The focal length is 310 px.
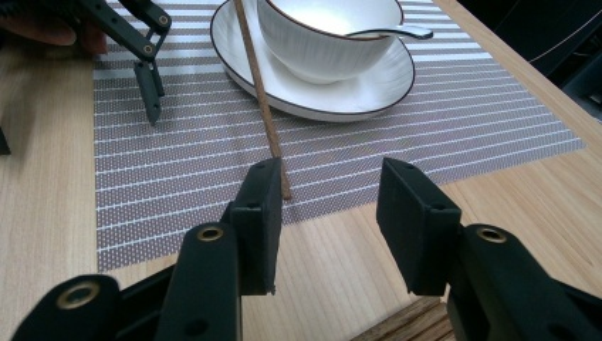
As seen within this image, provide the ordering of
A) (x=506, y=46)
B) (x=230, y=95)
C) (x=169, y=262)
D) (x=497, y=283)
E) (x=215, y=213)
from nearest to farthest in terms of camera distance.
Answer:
(x=497, y=283)
(x=169, y=262)
(x=215, y=213)
(x=230, y=95)
(x=506, y=46)

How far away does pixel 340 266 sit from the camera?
18.6cm

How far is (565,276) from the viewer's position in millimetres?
217

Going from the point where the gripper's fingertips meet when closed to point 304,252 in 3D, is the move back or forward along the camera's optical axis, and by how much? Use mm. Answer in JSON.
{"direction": "forward", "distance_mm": 75}

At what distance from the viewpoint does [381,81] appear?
0.290 m

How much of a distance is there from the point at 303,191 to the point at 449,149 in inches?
5.71

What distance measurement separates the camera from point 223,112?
23.9 cm

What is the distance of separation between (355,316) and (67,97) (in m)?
0.242

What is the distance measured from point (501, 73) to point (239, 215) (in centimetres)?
42.3

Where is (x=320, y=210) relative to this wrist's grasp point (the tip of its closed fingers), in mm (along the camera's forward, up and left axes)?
(94, -21, -4)

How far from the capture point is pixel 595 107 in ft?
3.923

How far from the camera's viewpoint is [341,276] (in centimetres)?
18.3

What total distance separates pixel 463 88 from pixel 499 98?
1.71 inches

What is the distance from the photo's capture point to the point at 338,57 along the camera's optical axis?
0.214 metres

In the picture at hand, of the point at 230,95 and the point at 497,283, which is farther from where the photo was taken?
the point at 230,95

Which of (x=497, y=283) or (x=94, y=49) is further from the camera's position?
(x=94, y=49)

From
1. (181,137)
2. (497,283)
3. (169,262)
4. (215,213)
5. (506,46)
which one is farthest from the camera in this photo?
(506,46)

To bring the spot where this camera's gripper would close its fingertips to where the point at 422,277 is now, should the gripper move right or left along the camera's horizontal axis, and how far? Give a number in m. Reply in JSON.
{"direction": "right", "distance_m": 0.022}

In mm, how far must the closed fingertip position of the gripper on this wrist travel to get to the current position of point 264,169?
28

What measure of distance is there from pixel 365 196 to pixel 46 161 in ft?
0.675

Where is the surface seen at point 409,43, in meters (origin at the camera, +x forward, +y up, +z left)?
(0.371, 0.153, -0.132)

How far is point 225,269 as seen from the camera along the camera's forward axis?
59mm

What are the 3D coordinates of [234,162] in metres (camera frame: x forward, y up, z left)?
(0.214, 0.005, 0.045)

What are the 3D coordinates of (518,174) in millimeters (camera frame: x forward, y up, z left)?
(272, -4, -194)

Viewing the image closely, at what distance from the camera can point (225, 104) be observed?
24.5 cm

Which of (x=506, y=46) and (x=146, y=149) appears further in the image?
(x=506, y=46)
